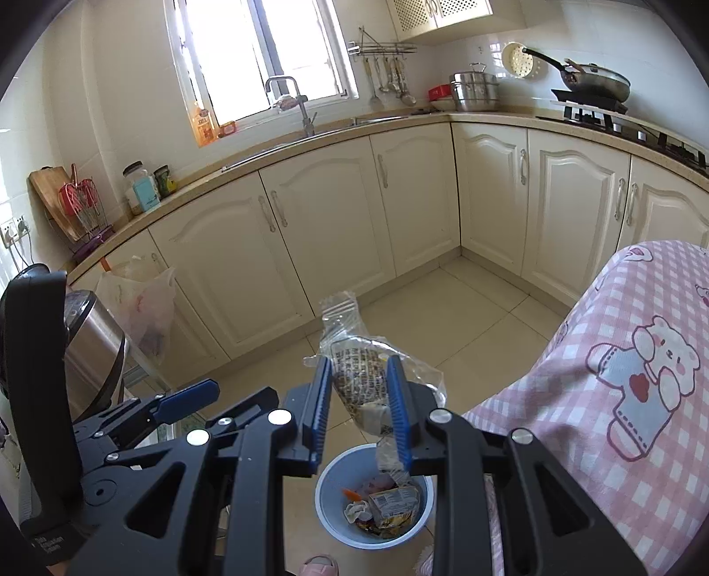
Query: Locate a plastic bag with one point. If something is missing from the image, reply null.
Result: x=142, y=310
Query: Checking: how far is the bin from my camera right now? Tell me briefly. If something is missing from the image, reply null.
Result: About 50.1 centimeters.
